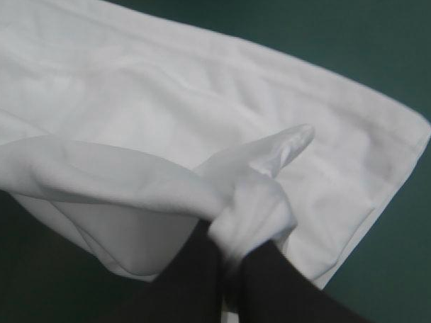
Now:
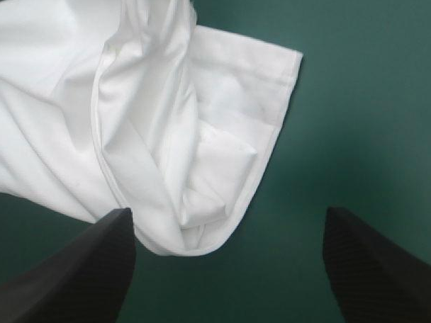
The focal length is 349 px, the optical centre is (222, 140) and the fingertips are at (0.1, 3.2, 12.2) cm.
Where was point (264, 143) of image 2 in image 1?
[379, 200]
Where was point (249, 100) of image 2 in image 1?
[378, 156]
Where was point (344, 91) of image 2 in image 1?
out of view
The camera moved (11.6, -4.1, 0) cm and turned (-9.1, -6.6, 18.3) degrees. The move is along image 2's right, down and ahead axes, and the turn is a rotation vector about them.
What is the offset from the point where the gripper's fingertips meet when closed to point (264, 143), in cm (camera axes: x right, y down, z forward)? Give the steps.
Match in image 1: (379, 200)
Lens distortion: small
Corrected for the turn = (379, 200) rotated by (9.1, 6.6, -18.3) degrees = (432, 85)
Disparity in x = 432 − 264 = 168 px
Pixels from centre = 432 − 222 = 210 px
Depth = (focal length × move right − pixels from centre × move ahead) ÷ disparity = (349 × 11.6 − 210 × 0) ÷ 168 = (4048.4 − 0) ÷ 168 = 4048.4 ÷ 168 = 24.1 cm
Right of the camera = (x − centre x) × depth ÷ focal length = (264 − 222) × 24.1 ÷ 349 = 2.9 cm
Down from the camera = (y − centre y) × depth ÷ focal length = (143 − 140) × 24.1 ÷ 349 = 0.2 cm
From the fingertips = (right, down, depth) − fingertips = (2.9, 0.2, 24.1) − (0.1, 3.2, 12.2) = (2.8, -3.0, 11.9) cm
Is that point where the fingertips would close? no
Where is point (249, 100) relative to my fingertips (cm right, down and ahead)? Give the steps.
Match in image 1: (378, 156)
Lens distortion: small
Corrected for the turn = (378, 156) rotated by (9.1, 6.6, -18.3) degrees = (419, 40)
Disparity in x = 419 − 249 = 170 px
Pixels from centre = 419 − 222 = 197 px
Depth = (focal length × move right − pixels from centre × move ahead) ÷ disparity = (349 × 11.6 − 197 × 0) ÷ 170 = (4048.4 − 0) ÷ 170 = 4048.4 ÷ 170 = 23.8 cm
Right of the camera = (x − centre x) × depth ÷ focal length = (249 − 222) × 23.8 ÷ 349 = 1.8 cm
Down from the camera = (y − centre y) × depth ÷ focal length = (100 − 140) × 23.8 ÷ 349 = -2.7 cm
From the fingertips = (right, down, depth) − fingertips = (1.8, -2.7, 23.8) − (0.1, 3.2, 12.2) = (1.7, -5.9, 11.6) cm
Is that point where the fingertips would close? no
